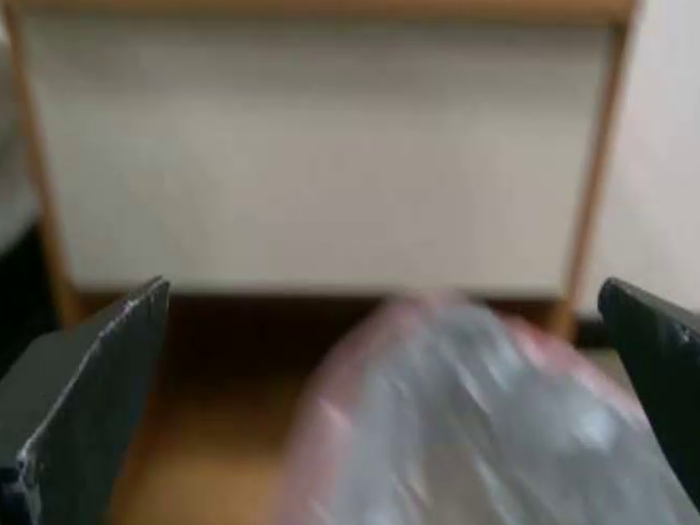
Input: Quick one: depth of the point at 290,251 (m)? Answer in a sentence.
Output: Seen from the camera, the point at 290,251 lies at a depth of 0.364 m.
Input: Work out whether the point at 543,296 or the point at 417,52 is the more distant one. Answer in a sentence.
Output: Out of the point at 543,296 and the point at 417,52, the one further from the camera is the point at 543,296.
Input: the point at 332,275 vs the point at 245,472, which is further away
Answer in a sentence.
Output: For the point at 332,275 versus the point at 245,472, the deeper object is the point at 245,472.
Input: Give the 3D distance separating the point at 543,296 and the point at 290,251. Use m. Answer in a sentence.
Output: The straight-line distance between the point at 543,296 and the point at 290,251 is 0.187 m.
Input: The point at 524,239 is less than 0.3 m from camera, true? Yes or no?
Output: no
